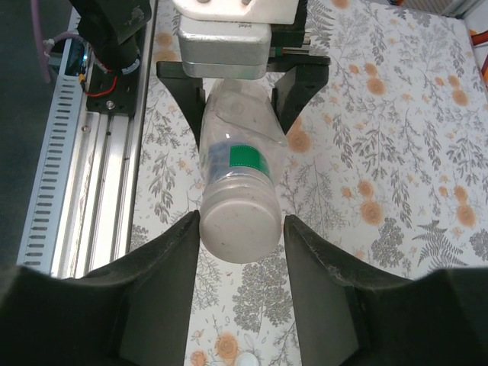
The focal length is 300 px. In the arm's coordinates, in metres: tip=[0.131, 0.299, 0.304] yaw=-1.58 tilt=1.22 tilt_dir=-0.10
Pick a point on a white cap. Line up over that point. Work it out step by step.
White cap: at (239, 211)
Where the gripper would land: (241, 220)
Error right in the image ~ -0.003 m
Error up in the image ~ 0.002 m
Image right, in the arm's axes = (cos(yaw), sin(yaw)) = (cos(-1.58), sin(-1.58)) = (-0.009, -1.000)
Image up, in the arm's axes = (-sin(yaw), cos(yaw)) = (1.000, -0.009)
Move = error right * image right + error up * image up = -0.003 * (-0.009, -1.000) + 0.002 * (1.000, -0.009) = (0.002, 0.003) m
Goal = tip + move = (0.131, 0.299) + (0.002, 0.003) = (0.133, 0.302) m
Length of the move = sqrt(0.002**2 + 0.003**2) = 0.004 m
Lined up to begin with (within 0.02 m)? 0.004 < 0.02, so yes
